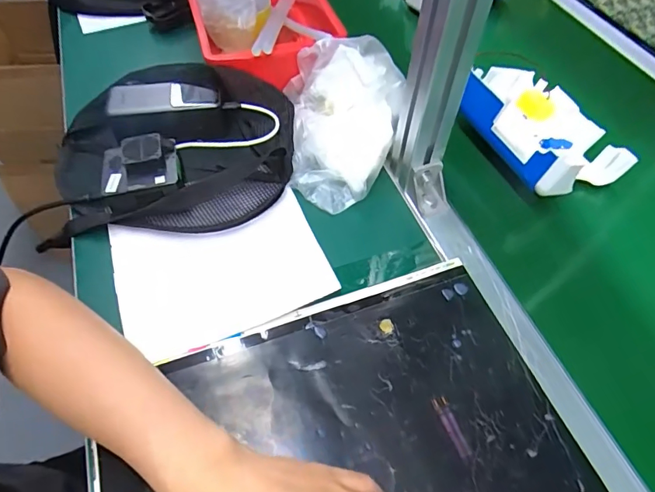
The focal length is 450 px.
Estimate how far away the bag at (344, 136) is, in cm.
51.2
